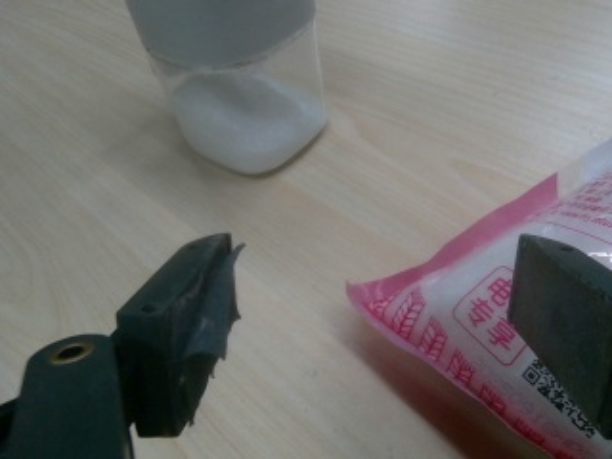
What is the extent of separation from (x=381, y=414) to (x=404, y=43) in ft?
0.866

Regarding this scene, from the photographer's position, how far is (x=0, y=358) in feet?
0.599

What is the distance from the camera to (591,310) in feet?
0.225

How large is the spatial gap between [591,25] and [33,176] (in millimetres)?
392

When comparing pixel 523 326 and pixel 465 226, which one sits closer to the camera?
pixel 523 326

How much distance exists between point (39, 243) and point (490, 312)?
0.717 ft

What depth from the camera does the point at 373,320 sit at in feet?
0.482

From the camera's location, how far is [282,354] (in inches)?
6.51

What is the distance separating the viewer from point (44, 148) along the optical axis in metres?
0.277

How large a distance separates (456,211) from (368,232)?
0.044m

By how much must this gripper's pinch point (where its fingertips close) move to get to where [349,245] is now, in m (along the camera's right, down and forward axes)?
(0.004, -0.001, 0.082)

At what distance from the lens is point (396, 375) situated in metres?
0.153

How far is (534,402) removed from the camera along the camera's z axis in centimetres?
11.0

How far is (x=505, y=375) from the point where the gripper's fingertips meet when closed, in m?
0.054

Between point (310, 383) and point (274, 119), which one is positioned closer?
point (310, 383)

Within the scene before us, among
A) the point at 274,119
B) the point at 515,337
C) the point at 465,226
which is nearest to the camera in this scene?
the point at 515,337

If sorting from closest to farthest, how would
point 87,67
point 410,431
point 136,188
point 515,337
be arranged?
point 515,337 < point 410,431 < point 136,188 < point 87,67

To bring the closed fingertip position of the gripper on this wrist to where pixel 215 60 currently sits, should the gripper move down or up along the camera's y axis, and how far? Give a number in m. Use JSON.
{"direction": "up", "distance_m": 0.079}

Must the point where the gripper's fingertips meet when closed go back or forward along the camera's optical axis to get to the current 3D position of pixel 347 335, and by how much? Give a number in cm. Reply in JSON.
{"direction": "forward", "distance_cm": 5.5}

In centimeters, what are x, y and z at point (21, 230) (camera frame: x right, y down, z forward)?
(-15.1, 0.0, 23.1)

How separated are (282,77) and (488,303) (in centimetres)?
13.8

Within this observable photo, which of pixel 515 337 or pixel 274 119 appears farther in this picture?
pixel 274 119

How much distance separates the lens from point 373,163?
22.6 cm

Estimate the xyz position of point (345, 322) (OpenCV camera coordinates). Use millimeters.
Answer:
(16, 38, 170)

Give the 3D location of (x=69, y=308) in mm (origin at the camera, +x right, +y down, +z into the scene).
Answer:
(-106, 36, 194)

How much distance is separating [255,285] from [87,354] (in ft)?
0.401

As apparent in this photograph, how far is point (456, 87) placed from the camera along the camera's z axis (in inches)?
10.23
